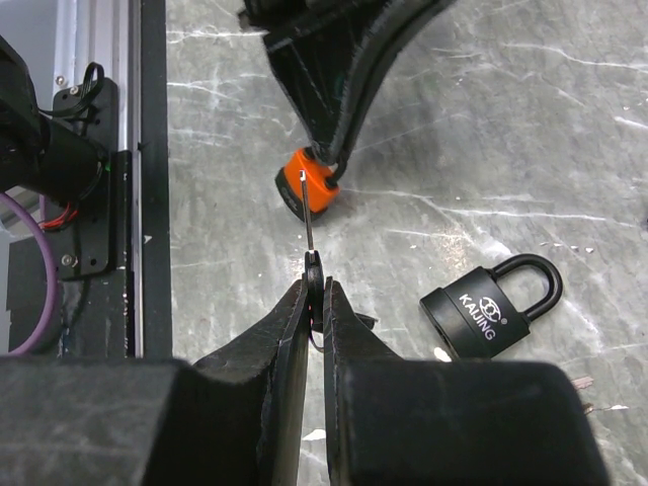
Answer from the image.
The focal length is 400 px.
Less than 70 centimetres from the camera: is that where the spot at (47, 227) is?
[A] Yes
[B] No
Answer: A
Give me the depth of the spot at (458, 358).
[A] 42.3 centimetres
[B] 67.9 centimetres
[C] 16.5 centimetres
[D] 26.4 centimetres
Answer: D
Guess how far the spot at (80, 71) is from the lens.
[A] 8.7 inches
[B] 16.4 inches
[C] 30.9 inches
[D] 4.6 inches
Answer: B
